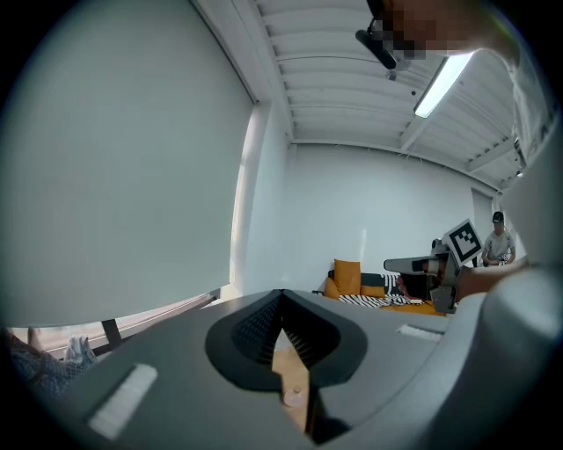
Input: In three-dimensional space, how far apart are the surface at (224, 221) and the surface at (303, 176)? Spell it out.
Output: One hundred sixty centimetres.
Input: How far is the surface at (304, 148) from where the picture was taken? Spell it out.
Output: Two hundred twenty centimetres.
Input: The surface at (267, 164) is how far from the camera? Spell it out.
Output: One hundred thirty-six centimetres.
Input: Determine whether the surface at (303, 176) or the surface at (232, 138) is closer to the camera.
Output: The surface at (232, 138).
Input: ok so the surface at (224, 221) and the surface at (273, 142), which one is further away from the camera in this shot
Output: The surface at (273, 142).
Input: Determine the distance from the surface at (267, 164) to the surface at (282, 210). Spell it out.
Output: Ninety-one centimetres.
